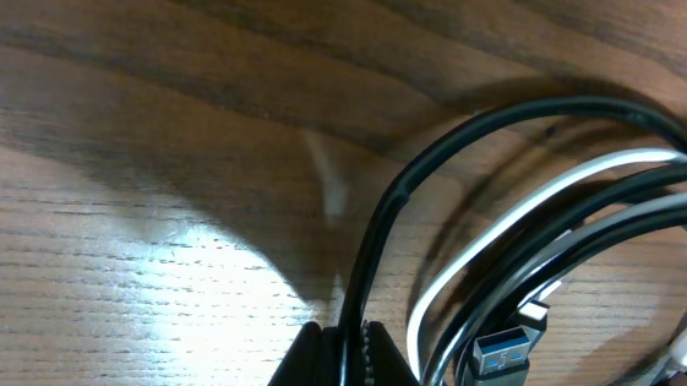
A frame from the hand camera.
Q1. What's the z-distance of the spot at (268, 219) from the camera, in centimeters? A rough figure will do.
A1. 9 centimeters

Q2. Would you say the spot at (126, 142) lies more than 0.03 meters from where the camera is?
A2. Yes

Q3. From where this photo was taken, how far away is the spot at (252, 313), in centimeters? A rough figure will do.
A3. 10 centimeters

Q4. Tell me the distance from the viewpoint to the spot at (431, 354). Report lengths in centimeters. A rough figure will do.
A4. 12 centimeters

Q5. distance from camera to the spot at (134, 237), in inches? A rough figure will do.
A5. 3 inches

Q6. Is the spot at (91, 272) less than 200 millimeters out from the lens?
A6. Yes

